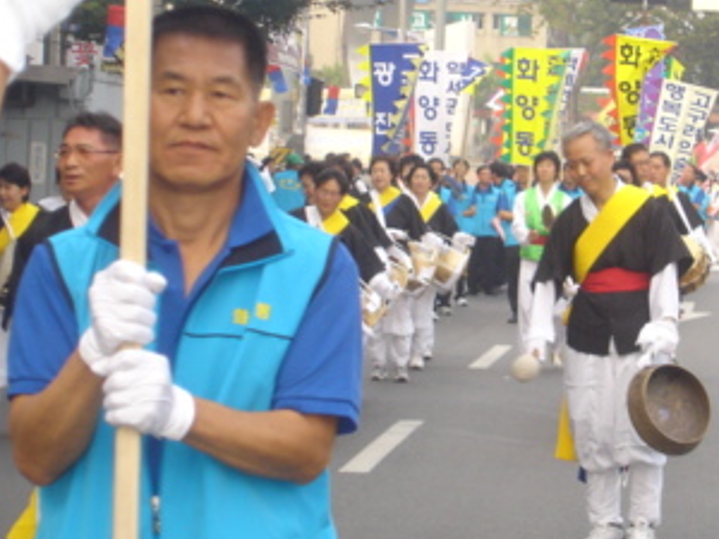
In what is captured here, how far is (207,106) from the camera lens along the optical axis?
9.75 ft

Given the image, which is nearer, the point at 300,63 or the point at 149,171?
the point at 149,171

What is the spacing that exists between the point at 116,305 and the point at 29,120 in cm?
2245

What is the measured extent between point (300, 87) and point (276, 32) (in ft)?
16.2

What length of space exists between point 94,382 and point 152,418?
0.16m

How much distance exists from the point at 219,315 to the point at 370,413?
946 centimetres

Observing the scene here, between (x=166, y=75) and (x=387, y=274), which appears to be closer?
(x=166, y=75)

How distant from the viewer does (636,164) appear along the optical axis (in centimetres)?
1303

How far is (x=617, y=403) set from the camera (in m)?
7.66

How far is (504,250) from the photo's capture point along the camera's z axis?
81.8 feet

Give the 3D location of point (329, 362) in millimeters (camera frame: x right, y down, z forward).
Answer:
(-50, 158, 2851)

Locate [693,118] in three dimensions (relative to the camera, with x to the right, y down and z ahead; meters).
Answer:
(5.00, -2.26, 24.72)

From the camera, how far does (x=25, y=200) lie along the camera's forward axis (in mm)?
11158

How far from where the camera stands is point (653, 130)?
973 inches

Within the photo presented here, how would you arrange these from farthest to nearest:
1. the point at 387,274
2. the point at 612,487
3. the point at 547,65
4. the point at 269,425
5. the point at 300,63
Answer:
1. the point at 300,63
2. the point at 547,65
3. the point at 387,274
4. the point at 612,487
5. the point at 269,425

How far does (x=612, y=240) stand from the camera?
7.72 m

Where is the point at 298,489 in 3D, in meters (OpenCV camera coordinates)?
(-0.10, 0.37, 2.86)

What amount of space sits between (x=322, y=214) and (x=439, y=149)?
13.3m

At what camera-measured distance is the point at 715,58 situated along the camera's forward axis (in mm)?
58350

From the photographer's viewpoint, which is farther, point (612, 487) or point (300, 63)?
point (300, 63)

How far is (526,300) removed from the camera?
14013 millimetres

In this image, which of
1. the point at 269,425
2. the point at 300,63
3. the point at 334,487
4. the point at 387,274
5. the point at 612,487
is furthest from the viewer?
the point at 300,63

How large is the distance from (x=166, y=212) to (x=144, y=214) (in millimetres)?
292
